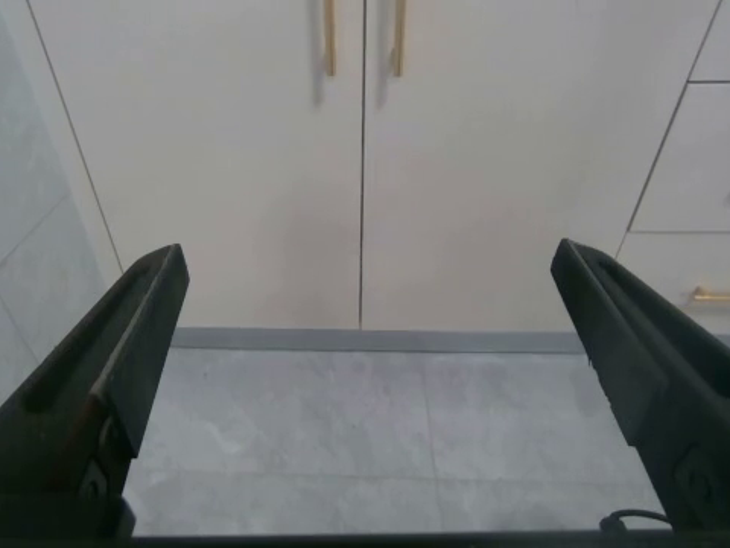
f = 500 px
<question>distance camera the double cabinet doors at pixel (362,152)
Report lengths in cm.</question>
<answer>I'd say 70.4 cm.</answer>
<question>Let me know the depth of the surface at (336,162). Report lengths in cm.</question>
<answer>About 71.2 cm.</answer>
<question>What's the distance between the double cabinet doors at pixel (362,152) and the surface at (656,159), in cm?</question>
<answer>It comes to 41.2 cm.</answer>
<question>How far away does the surface at (32,137) sit from the point where this was shot, in cm?</question>
<answer>Looks like 64.8 cm.</answer>
